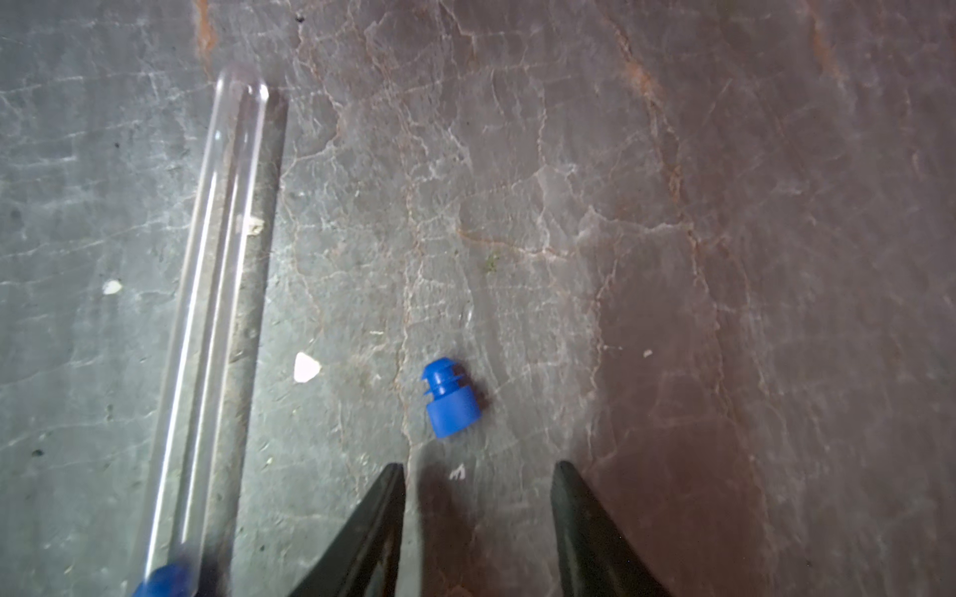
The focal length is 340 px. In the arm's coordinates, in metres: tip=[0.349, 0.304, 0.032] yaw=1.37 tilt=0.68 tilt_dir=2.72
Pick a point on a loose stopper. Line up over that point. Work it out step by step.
Loose stopper: pixel (449, 401)
Where the gripper would land: (465, 468)
Gap right in the image ≈ -0.008 m
Gap up in the image ≈ 0.022 m
Image right, in the arm's axes = (cos(yaw), sin(yaw)) = (cos(1.37), sin(1.37)) = (0.199, 0.980)
Image up, in the arm's axes = (-sin(yaw), cos(yaw)) = (-0.980, 0.199)
Move = gap right · image right + gap up · image up = -0.008 · (0.199, 0.980) + 0.022 · (-0.980, 0.199) = (-0.023, -0.003) m
Target = tip + move = (0.349, 0.304) + (-0.023, -0.003) = (0.326, 0.301) m
Distance to move = √((-0.023)² + (-0.003)²) = 0.023 m
Already lined up (within 0.02 m)? 0.023 ≥ 0.02, so no
